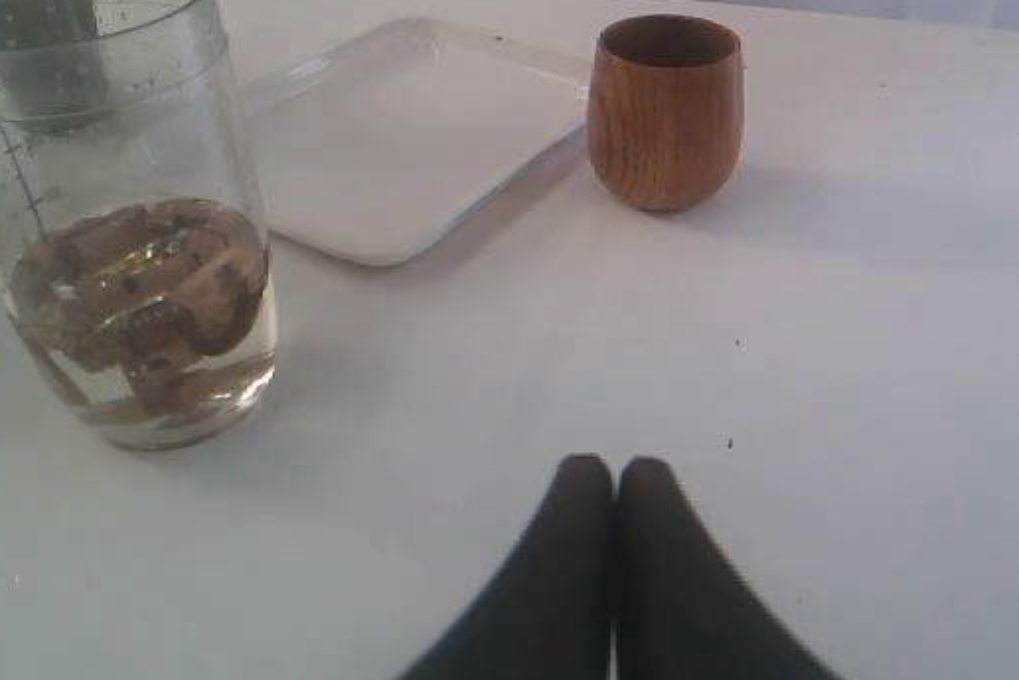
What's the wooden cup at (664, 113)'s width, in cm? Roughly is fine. Roughly 7 cm
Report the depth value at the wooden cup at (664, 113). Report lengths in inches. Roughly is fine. Roughly 17 in
